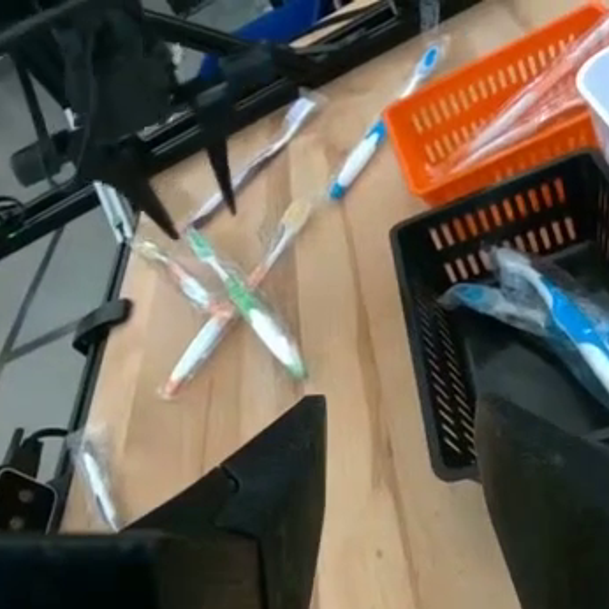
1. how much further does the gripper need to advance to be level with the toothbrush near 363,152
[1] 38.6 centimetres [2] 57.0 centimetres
[1] 38.6 centimetres
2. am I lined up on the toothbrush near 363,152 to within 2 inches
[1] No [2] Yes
[2] Yes
